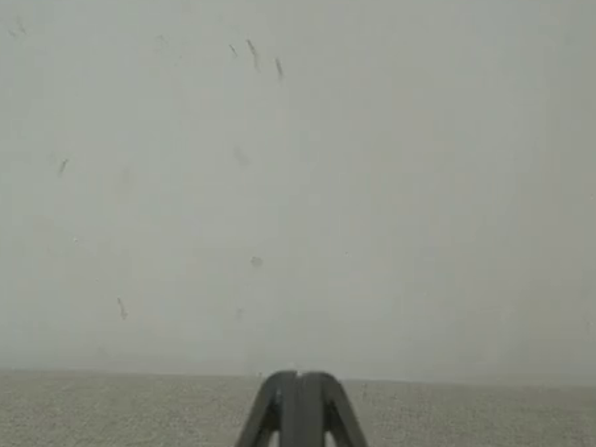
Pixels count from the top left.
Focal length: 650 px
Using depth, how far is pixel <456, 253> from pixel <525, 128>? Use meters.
0.110 meters

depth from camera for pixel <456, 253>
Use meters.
0.530 meters

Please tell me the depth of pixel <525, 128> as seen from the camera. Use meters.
0.488 meters

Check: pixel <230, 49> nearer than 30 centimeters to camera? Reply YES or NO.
NO

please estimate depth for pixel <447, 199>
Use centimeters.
51.5 centimeters

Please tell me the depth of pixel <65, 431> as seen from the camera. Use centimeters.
37.7 centimeters

